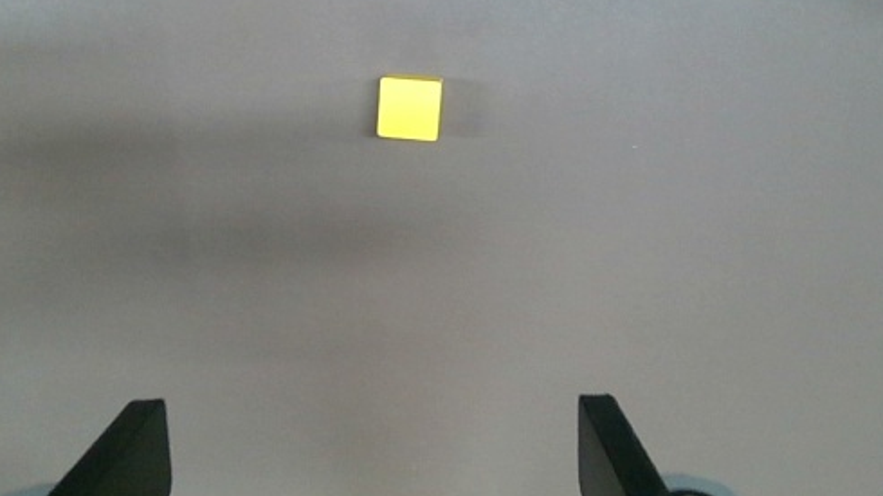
(1) What left/right and up/down correction puts the small yellow cube dead ahead of the jaws? (Unit: centimeters) A rough figure will do. Just the number. Count right and down as positive.
Solution: (1, -6)
